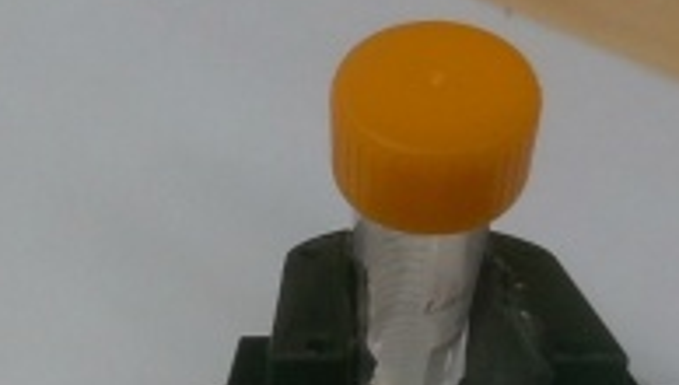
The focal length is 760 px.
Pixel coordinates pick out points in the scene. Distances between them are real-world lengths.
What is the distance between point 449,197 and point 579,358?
0.067 feet

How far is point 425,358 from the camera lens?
0.308 ft

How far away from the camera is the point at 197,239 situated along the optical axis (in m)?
0.217

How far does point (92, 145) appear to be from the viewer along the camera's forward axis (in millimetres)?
241

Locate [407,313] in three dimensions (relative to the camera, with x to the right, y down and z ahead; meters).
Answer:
(0.008, 0.014, 0.089)

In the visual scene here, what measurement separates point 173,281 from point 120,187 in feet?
0.130

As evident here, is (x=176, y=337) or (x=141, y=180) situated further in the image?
(x=141, y=180)

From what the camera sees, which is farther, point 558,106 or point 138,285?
point 558,106

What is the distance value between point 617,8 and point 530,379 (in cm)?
26.5

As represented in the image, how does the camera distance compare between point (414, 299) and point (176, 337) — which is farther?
point (176, 337)

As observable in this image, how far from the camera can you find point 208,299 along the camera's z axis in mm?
204

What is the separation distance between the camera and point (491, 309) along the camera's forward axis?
0.287 ft

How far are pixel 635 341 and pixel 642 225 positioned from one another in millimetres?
38

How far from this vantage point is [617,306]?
7.85 inches

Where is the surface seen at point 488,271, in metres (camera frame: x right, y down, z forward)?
(0.018, 0.010, 0.091)

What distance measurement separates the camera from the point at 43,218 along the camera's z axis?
0.731ft

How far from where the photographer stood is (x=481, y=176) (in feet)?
0.226

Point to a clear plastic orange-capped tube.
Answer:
(432, 169)
